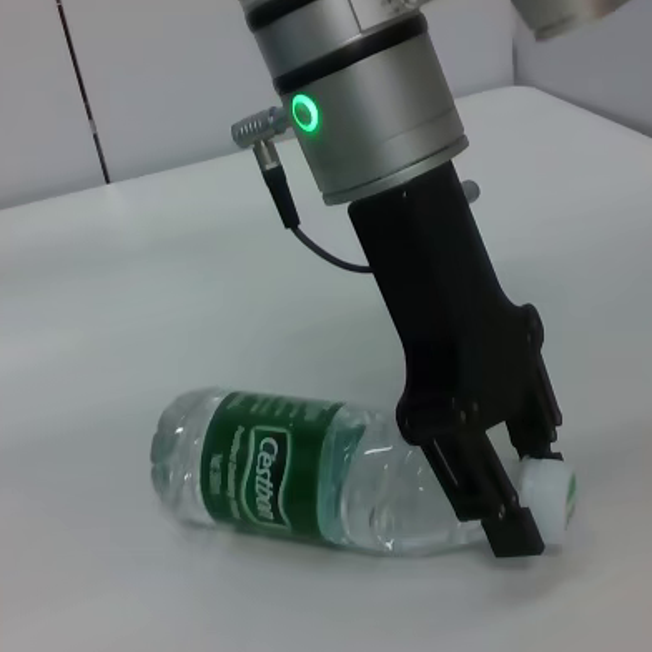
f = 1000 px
**Question:** Which horizontal direction in the image must a gripper holding the white cap located at (553, 491) go to deliver it to the bottle located at (288, 474), left or right?
**Answer:** Left

**Question:** To slide the bottle located at (288, 474) until it touches the white cap located at (553, 491), which way, right or left, must the bottle located at (288, 474) be pushed as seen in the image?
**Answer:** Right

